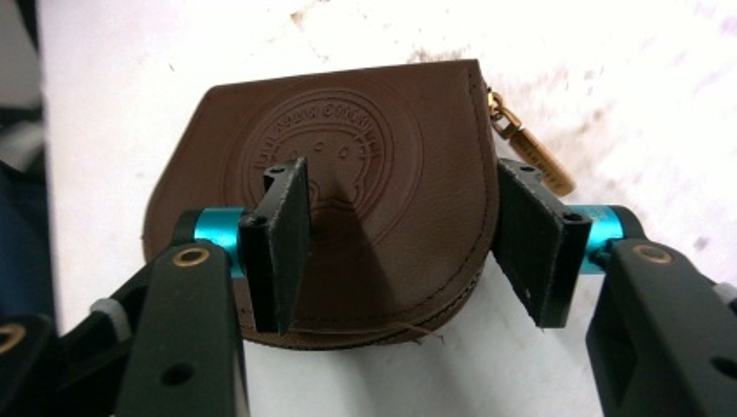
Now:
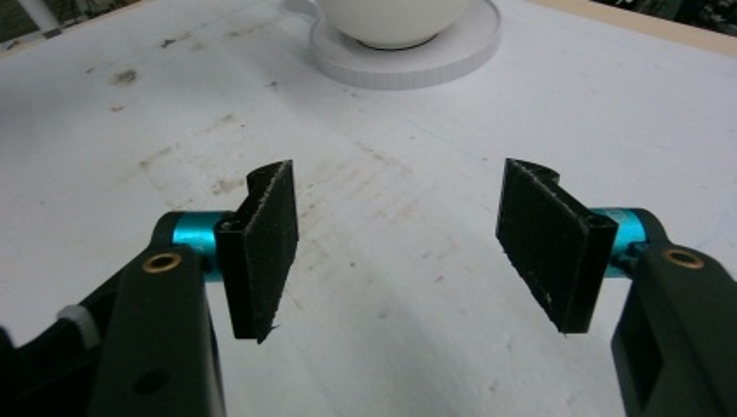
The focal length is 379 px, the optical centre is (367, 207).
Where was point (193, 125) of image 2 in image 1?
out of view
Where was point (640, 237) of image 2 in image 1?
on the gripper
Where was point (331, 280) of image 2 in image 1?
hidden
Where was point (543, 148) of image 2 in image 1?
out of view
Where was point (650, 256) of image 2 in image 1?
on the gripper
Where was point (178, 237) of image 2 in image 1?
on the gripper
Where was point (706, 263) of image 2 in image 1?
on the gripper
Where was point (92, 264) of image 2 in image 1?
hidden
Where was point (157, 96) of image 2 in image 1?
out of view
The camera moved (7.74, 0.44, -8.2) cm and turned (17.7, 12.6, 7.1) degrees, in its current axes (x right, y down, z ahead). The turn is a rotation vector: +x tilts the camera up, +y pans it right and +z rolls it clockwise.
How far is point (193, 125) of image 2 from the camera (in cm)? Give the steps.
Same point in image 1: out of view, so can't triangulate
Depth by eye: about 29.3 cm
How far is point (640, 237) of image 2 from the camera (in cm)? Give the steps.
Same point in image 1: it moves with the camera, so can't triangulate
Depth by eye: about 8.0 cm
